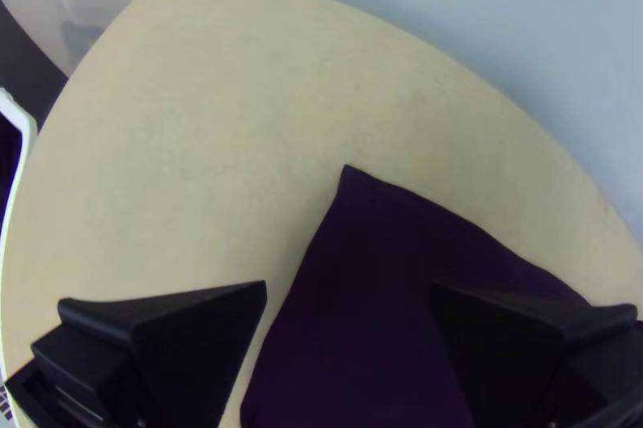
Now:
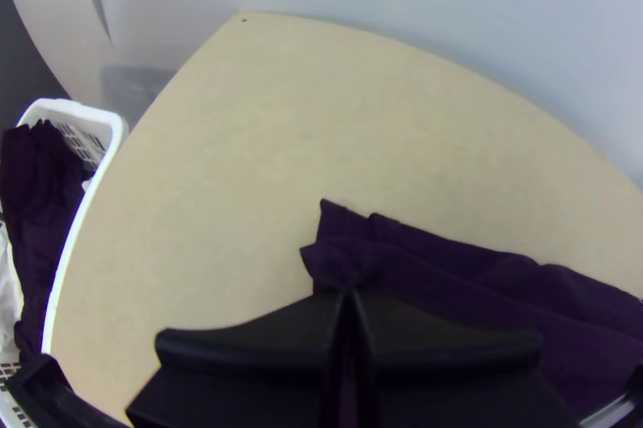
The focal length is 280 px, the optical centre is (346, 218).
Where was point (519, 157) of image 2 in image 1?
[499, 208]
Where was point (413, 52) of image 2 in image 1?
[381, 29]
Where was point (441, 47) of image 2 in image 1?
[426, 24]
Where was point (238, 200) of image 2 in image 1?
[112, 257]
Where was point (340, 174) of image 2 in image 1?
[220, 235]
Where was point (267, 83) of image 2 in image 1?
[159, 81]
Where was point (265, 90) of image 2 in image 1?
[154, 92]
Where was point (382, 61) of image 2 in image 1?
[326, 41]
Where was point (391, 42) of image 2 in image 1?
[352, 10]
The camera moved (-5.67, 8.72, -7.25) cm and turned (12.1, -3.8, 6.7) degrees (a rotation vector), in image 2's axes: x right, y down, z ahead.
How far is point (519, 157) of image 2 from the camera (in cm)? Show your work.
Same point in image 1: (499, 208)
Lens distortion: too large to triangulate
Depth: about 26.3 cm
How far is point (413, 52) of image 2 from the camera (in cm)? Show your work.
Same point in image 1: (381, 29)
Lens distortion: too large to triangulate
Depth: about 29.9 cm
